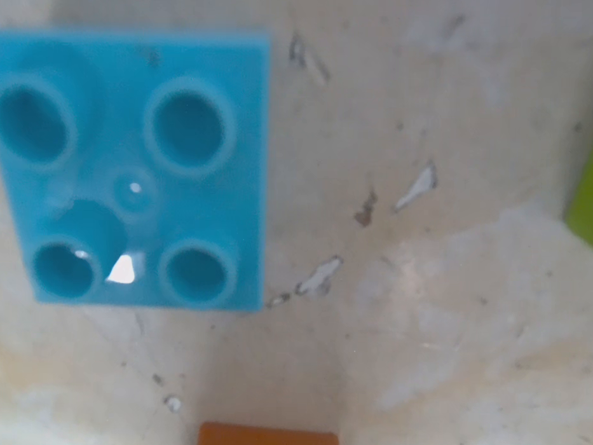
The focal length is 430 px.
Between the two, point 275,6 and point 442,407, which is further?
point 442,407

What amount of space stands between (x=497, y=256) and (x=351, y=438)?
51 mm

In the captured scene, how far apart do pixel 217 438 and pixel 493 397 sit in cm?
6.0

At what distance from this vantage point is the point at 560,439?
99mm

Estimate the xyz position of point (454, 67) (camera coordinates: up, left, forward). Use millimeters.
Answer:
(21, -23, 65)

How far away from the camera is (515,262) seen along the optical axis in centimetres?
7.9

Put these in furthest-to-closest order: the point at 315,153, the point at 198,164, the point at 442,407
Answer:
the point at 442,407 → the point at 315,153 → the point at 198,164

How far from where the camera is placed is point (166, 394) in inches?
3.60

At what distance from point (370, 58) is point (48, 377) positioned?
0.088 m

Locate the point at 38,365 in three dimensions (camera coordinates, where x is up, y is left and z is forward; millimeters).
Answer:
(-29, 56, 87)

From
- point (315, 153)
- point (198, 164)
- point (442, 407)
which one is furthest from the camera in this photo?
point (442, 407)

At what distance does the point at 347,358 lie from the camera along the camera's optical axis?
8.8cm

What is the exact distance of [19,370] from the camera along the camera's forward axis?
0.088 meters

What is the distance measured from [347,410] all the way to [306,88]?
0.065 m

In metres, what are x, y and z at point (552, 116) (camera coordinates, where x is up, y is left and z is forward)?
(0.015, -0.038, 0.069)

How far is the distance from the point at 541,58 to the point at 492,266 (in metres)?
0.033

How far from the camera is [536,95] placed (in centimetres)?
6.7

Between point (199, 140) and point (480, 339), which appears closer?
point (199, 140)

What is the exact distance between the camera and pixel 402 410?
0.095m

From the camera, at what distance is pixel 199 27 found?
0.062 metres

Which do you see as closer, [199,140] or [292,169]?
[199,140]

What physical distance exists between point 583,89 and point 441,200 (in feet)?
0.079

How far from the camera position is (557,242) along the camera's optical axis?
0.078 metres
